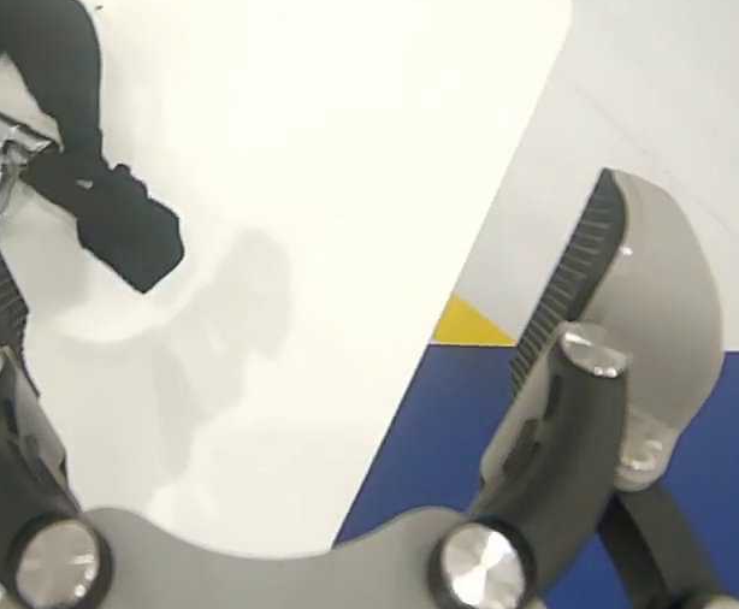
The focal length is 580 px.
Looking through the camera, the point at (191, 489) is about 25.2 cm away.
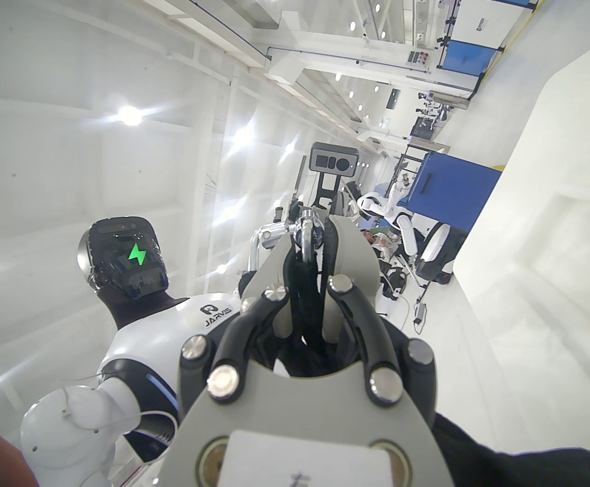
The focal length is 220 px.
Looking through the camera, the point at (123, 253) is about 53.6 cm away.
